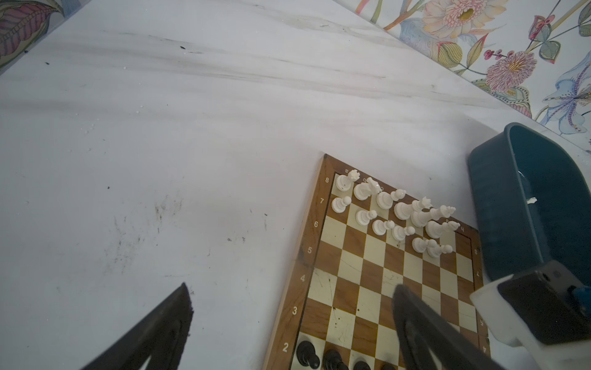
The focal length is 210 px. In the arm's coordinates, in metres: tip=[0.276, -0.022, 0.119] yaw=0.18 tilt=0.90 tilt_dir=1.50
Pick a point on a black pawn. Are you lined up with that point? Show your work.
Black pawn: pixel (306, 356)
Spot straight below the gripper: (254, 286)
Offset right in the picture ≈ 0.040 m
Offset up in the picture ≈ -0.047 m
Picture right, in the arm's axes = (cos(yaw), sin(yaw)) = (cos(0.18), sin(0.18)) = (0.984, 0.179)
Picture up, in the arm's axes = (-sin(yaw), cos(yaw)) = (-0.179, 0.984)
Move = offset right × picture right + offset up × picture up = 0.040 × (0.984, 0.179) + (-0.047) × (-0.179, 0.984) = (0.048, -0.039) m
New position = tip + move = (0.276, -0.022) + (0.048, -0.039) = (0.324, -0.061) m
Distance to move = √(0.048² + (-0.039)²) = 0.062 m
Lined up (within 0.02 m)? 0.062 ≥ 0.02, so no
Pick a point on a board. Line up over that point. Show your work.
Board: pixel (349, 267)
Spot straight below the gripper: (254, 286)
Offset right in the picture ≈ 0.093 m
Offset up in the picture ≈ 0.015 m
Picture right, in the arm's axes = (cos(yaw), sin(yaw)) = (cos(0.18), sin(0.18)) = (0.984, 0.179)
Picture up, in the arm's axes = (-sin(yaw), cos(yaw)) = (-0.179, 0.984)
Move = offset right × picture right + offset up × picture up = 0.093 × (0.984, 0.179) + 0.015 × (-0.179, 0.984) = (0.089, 0.031) m
New position = tip + move = (0.276, -0.022) + (0.089, 0.031) = (0.365, 0.009) m
Distance to move = √(0.089² + 0.031²) = 0.094 m
Lined up to begin with (within 0.02 m)? 0.094 ≥ 0.02, so no
